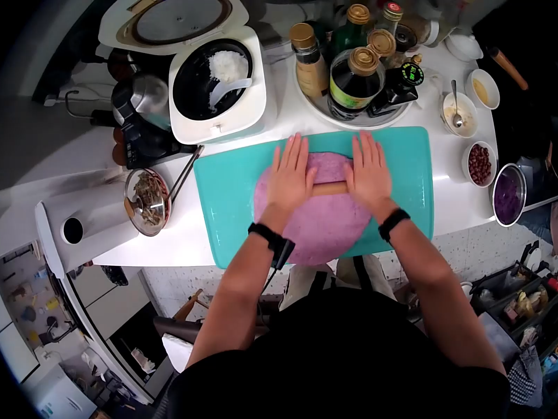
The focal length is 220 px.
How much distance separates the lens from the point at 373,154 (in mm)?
408

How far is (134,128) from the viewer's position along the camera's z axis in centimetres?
33.3

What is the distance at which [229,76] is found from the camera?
397 mm

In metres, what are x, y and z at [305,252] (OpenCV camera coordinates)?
(0.064, 0.106, 0.516)

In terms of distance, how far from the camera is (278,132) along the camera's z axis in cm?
48.5

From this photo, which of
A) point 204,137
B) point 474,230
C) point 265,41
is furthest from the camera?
point 474,230

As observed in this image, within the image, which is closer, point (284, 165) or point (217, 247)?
point (284, 165)

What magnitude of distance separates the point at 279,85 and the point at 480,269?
2.245 m

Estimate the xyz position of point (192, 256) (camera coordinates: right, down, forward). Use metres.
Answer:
(-0.784, 0.419, 1.789)

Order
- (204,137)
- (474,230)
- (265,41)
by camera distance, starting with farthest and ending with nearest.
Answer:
1. (474,230)
2. (265,41)
3. (204,137)

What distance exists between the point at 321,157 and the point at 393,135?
17.6 centimetres

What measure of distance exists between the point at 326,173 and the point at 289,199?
0.111 metres

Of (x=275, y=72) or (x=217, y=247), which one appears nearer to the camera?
(x=275, y=72)

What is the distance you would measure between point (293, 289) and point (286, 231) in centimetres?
26.9

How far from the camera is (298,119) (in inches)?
18.67

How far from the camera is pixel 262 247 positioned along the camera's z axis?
382mm

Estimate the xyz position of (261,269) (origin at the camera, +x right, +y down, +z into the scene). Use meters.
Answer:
(-0.031, 0.104, 0.366)

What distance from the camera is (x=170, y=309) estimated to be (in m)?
1.982

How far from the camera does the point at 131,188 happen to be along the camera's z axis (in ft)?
1.944

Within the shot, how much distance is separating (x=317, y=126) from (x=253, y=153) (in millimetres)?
168

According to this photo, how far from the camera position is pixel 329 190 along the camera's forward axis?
1.595 ft

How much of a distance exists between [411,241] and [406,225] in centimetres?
3.6

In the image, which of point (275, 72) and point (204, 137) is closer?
point (204, 137)
